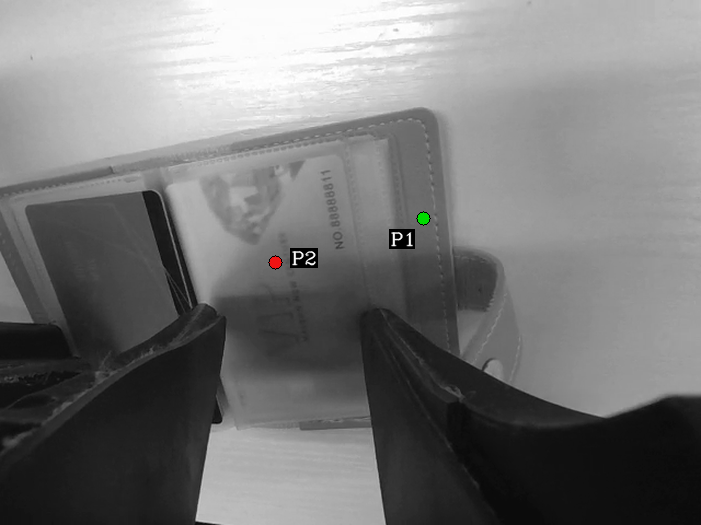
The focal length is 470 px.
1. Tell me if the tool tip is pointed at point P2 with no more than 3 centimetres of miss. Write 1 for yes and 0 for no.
1
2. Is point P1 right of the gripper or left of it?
Right
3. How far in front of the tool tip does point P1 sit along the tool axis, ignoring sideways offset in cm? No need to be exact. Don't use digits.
Two centimetres
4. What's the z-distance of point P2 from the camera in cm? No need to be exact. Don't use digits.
Fifteen centimetres
